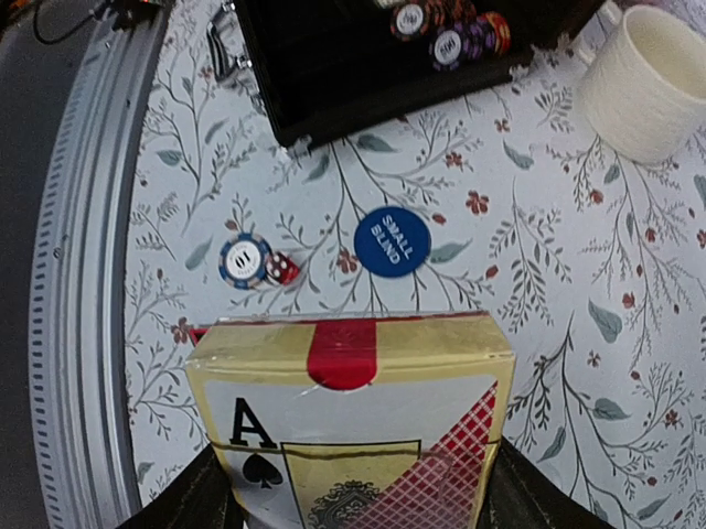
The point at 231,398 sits sixty-two millimetres from the camera.
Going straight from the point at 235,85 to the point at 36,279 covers two hundred seventy-five millimetres.
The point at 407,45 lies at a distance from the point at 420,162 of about one hundred one millimetres.
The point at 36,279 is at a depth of two hundred eighty-four millimetres.
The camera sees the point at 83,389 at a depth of two hundred fifty-one millimetres.
